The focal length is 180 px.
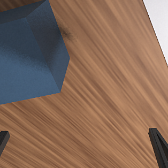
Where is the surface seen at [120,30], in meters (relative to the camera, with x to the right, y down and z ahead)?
(0.027, -0.040, 0.133)

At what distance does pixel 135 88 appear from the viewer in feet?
0.53

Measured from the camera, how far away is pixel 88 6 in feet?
0.41

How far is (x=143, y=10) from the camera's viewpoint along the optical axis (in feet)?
0.41

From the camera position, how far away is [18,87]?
112mm

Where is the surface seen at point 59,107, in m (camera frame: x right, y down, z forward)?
(-0.023, 0.023, 0.181)

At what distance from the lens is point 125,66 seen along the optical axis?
15.0 centimetres

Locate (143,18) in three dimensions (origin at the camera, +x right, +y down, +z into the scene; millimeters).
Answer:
(42, -46, 127)

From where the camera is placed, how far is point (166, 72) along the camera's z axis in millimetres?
150

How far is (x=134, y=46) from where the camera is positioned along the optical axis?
0.457 ft

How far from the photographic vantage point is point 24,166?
0.803 ft

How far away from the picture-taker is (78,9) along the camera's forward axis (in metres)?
0.13
